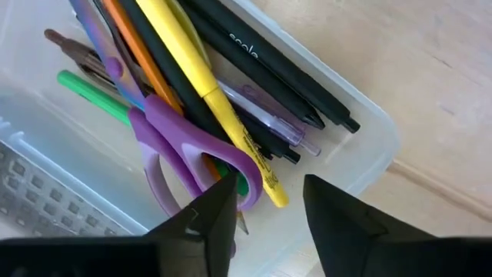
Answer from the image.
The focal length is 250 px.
Which way do you tap the green pen at (92, 92), right or left in this view, to close the gap between it and the yellow pen at (207, 100)?
1. right
2. left
Answer:
1
Of the green pen at (92, 92) or the purple-handled scissors at (180, 150), which one would someone be wrong to call the one on the left in this photo?
1. the purple-handled scissors
2. the green pen
Answer:
1
